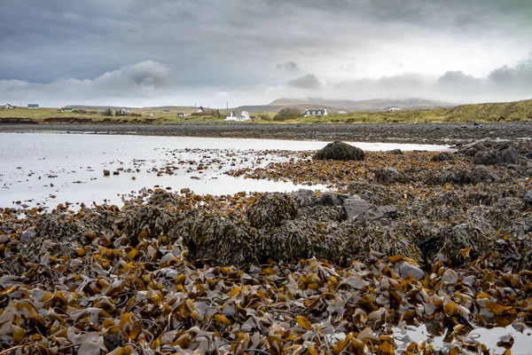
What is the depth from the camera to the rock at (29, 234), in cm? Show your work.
Opposite edges: (21, 234), (35, 234)
Actual size across the view ~ 16.6 cm
Size in pixels = 35 - 21 = 14 px
Focal length ~ 370 px
Distance = focal length * actual size / size in pixels = 370 * 16.6 / 14 = 438.7 cm
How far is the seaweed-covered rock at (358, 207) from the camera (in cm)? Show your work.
Opposite edges: (342, 205), (370, 205)
Actual size across the view ~ 36.5 cm
Size in pixels = 370 - 342 = 28 px
Distance = focal length * actual size / size in pixels = 370 * 36.5 / 28 = 482.3 cm
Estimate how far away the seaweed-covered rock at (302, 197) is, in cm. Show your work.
Opposite edges: (292, 196), (314, 196)
Actual size across the view ~ 32.5 cm
Size in pixels = 314 - 292 = 22 px
Distance = focal length * actual size / size in pixels = 370 * 32.5 / 22 = 546.6 cm
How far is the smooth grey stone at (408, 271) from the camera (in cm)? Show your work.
Opposite edges: (396, 268), (423, 271)
Actual size across the view ~ 26.3 cm
Size in pixels = sqrt((423 - 396)**2 + (271 - 268)**2) = 27 px
Distance = focal length * actual size / size in pixels = 370 * 26.3 / 27 = 360.4 cm
